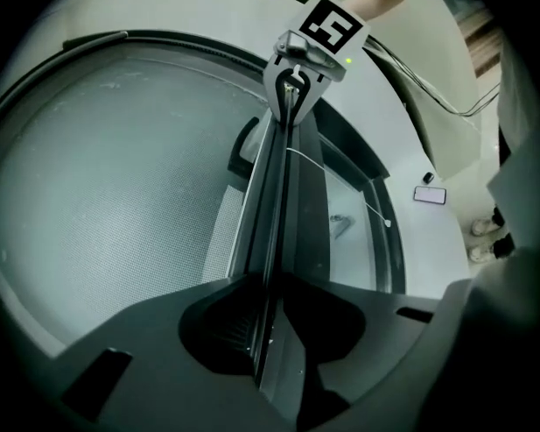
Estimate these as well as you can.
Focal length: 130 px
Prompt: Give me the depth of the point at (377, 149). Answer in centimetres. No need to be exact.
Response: 51

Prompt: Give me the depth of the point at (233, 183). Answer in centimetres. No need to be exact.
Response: 21

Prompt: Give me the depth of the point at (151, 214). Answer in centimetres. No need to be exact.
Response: 14

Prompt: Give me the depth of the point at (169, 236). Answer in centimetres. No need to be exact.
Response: 14

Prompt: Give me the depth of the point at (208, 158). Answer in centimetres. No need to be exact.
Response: 20

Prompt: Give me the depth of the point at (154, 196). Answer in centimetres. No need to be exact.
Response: 14

